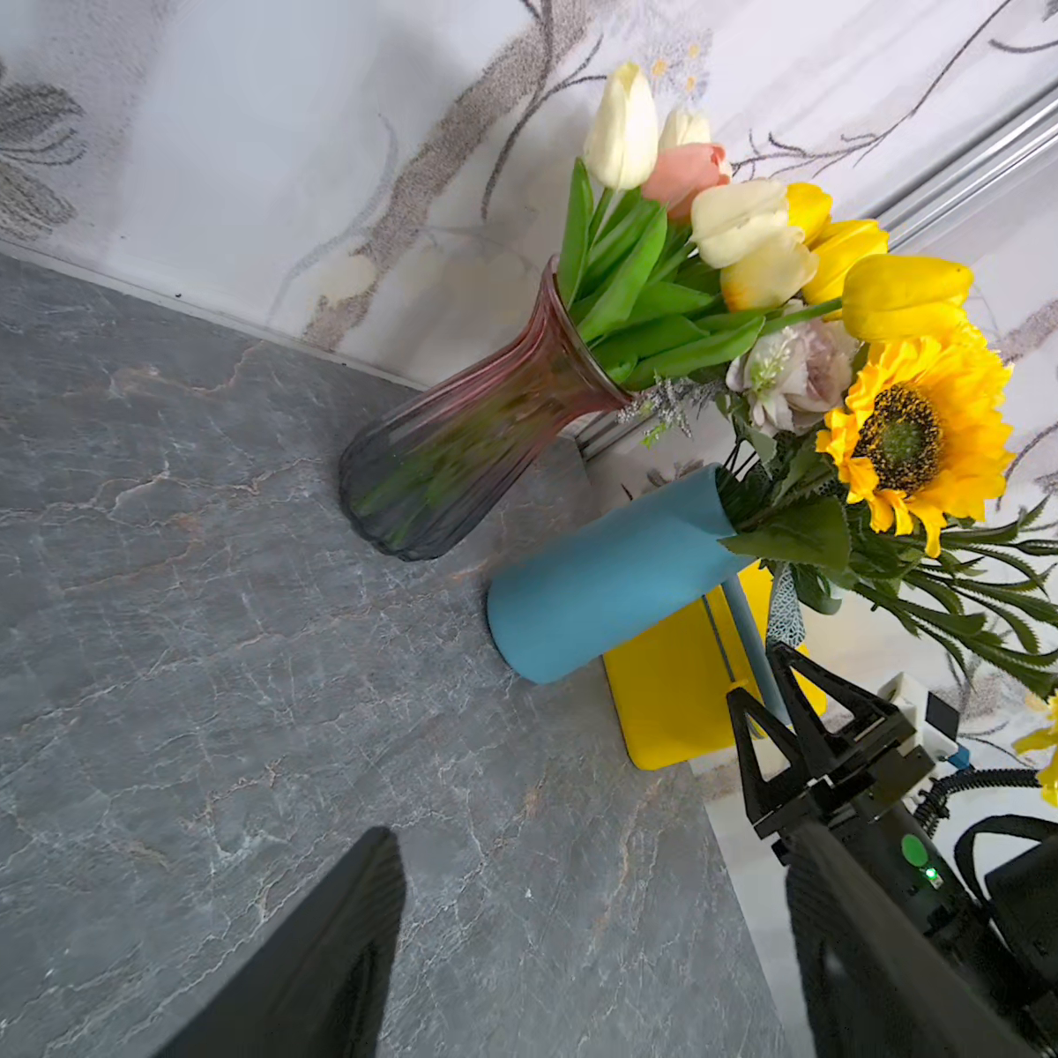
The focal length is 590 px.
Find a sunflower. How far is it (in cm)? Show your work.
Position in the image: (918, 431)
Opposite edges: (867, 362), (986, 500)
Size in pixels = sqrt((986 - 867)**2 + (500 - 362)**2) = 182 px
Real size ~ 8.5 cm
Distance = focal length * real size / size in pixels = 590 * 8.5 / 182 = 27.6 cm
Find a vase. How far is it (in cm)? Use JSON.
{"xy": [435, 460], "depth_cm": 37.7}
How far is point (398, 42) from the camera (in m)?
0.331
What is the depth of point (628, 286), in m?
0.287
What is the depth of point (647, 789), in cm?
55.3
